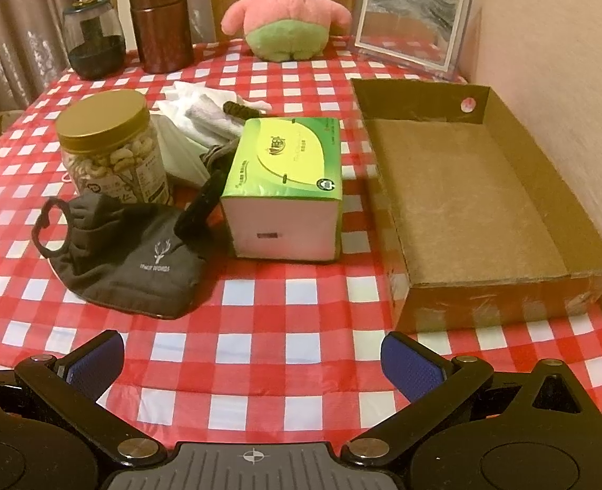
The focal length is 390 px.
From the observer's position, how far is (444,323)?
29.4 centimetres

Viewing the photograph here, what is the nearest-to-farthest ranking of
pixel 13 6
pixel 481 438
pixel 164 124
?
pixel 481 438
pixel 164 124
pixel 13 6

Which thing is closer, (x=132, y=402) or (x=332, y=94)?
(x=132, y=402)

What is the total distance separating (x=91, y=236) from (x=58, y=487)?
322 mm

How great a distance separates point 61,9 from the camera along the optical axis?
1.256 m

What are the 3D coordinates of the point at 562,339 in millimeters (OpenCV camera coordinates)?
(238, 84, 291)

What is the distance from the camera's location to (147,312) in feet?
1.017

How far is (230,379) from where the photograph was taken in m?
0.277

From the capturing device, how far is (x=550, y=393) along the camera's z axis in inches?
3.03

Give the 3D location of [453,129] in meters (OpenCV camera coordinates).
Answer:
(0.214, -0.157, 0.504)

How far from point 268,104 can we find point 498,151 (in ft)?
1.045

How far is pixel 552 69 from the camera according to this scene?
0.379m

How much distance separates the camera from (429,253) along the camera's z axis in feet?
1.168

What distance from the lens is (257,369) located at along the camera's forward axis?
28.3 cm

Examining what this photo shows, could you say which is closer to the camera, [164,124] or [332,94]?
[164,124]

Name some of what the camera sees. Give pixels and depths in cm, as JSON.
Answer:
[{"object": "green tissue box", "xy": [286, 181], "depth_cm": 30.2}, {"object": "open cardboard tray", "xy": [475, 186], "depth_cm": 42.2}, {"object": "red-checked table", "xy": [265, 350], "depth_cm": 29.4}]

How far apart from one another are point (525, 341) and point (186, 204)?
0.359 m

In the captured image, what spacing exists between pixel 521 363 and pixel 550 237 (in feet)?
0.532
